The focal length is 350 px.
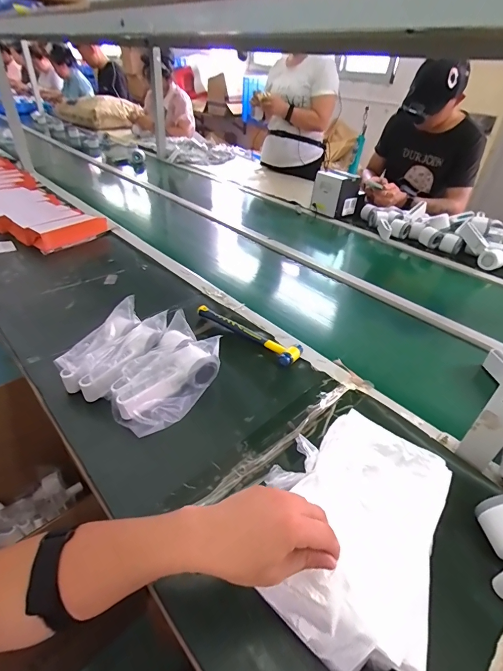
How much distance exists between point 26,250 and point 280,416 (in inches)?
34.91

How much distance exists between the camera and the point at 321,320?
2.50 metres

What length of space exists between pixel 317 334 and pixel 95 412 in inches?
82.77

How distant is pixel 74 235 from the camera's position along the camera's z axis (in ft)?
3.33

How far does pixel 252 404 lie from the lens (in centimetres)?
58.1

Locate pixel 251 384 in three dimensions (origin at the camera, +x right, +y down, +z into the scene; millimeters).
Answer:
(0, 86, 617)

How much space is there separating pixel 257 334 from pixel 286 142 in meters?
1.46

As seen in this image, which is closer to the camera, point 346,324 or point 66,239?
point 66,239

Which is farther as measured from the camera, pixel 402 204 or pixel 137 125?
pixel 137 125

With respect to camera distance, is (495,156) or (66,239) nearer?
(66,239)

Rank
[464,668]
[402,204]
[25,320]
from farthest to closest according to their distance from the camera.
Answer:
[402,204]
[25,320]
[464,668]

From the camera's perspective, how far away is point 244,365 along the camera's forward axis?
0.65 m

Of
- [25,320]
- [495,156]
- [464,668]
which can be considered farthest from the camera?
[495,156]

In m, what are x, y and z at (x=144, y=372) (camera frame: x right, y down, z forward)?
(-0.171, 0.059, 0.557)

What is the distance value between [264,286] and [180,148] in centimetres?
96.4

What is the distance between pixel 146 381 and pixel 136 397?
32 millimetres

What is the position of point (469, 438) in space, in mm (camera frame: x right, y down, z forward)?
(297, 141, 479)

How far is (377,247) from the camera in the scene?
1.25 metres

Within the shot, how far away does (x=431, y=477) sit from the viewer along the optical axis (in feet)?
1.41

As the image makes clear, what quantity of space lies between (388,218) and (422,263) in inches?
7.66

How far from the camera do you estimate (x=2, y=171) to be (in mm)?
1454

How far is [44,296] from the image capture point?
0.81 metres

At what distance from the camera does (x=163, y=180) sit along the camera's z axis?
218.2 cm
